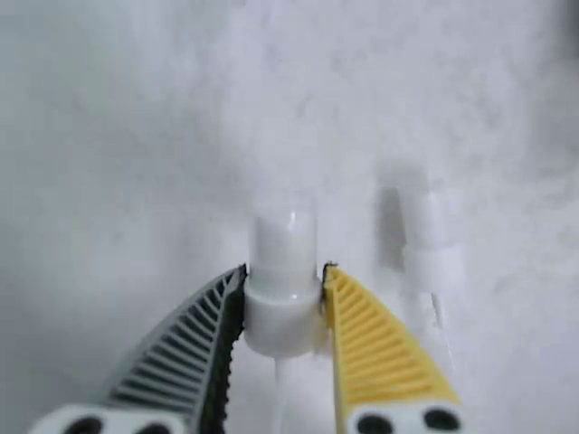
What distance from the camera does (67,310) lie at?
0.616 ft

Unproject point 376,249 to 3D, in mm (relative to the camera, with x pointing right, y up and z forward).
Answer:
(37, -13, 174)

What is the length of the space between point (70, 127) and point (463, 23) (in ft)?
0.550

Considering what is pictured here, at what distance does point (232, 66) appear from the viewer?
16.9 cm

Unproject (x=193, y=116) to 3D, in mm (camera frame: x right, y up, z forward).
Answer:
(-41, 43, 173)

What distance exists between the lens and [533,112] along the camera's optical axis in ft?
0.538

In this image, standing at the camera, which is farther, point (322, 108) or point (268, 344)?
point (322, 108)

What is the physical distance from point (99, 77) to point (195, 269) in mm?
92

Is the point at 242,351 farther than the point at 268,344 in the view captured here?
Yes

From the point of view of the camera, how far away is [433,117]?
0.546 ft

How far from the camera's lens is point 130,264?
183mm

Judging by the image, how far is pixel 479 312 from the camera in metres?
0.177

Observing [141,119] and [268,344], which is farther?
[141,119]

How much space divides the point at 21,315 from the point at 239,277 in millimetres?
131

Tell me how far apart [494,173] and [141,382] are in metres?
0.151

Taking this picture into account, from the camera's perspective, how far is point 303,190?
6.83 inches

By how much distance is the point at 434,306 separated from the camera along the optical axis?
0.583 ft

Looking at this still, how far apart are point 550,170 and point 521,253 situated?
36 millimetres

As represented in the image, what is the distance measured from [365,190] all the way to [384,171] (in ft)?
0.036

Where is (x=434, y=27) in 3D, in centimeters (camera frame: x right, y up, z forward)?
(5.7, 7.5, 16.2)

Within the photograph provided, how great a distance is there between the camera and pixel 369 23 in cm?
16.3
